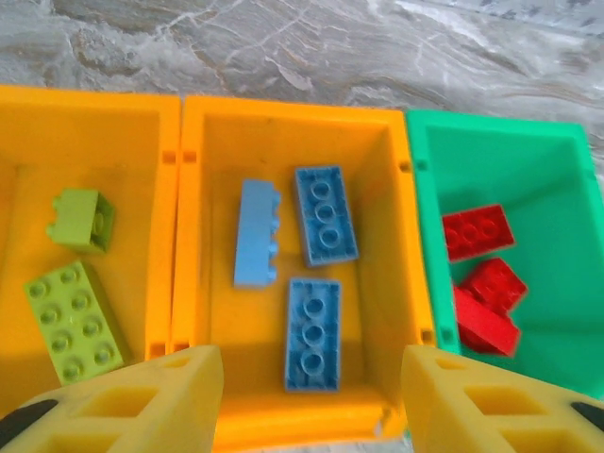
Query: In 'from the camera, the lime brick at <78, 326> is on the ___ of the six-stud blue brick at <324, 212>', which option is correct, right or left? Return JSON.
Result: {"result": "left"}
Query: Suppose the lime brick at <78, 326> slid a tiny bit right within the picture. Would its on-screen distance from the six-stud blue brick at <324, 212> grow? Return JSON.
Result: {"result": "no"}
